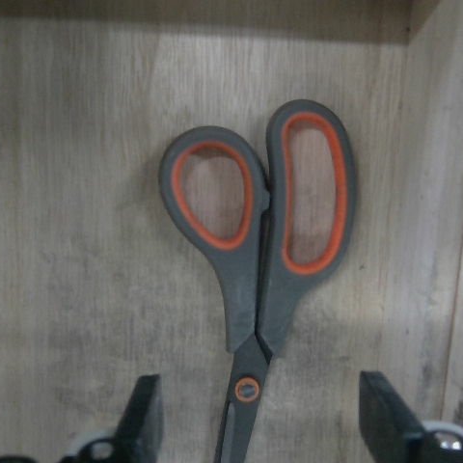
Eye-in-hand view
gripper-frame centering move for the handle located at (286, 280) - Right: 1.2 cm; up: 3.6 cm.
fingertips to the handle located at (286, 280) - 4.6 cm.
